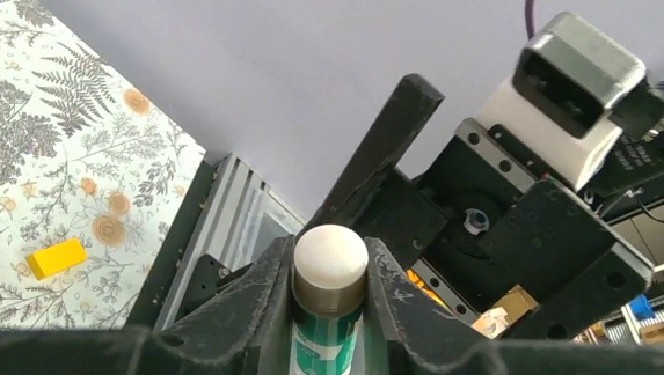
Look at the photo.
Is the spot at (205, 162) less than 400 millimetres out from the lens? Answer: No
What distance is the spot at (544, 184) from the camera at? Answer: The depth is 22.1 centimetres.
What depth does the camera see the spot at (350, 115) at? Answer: The camera is 76.3 centimetres from the spot at (350, 115).
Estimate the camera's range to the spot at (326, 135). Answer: About 79.2 centimetres from the camera.
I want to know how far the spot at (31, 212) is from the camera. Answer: Around 49.9 centimetres.
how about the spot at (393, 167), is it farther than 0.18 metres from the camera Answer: Yes
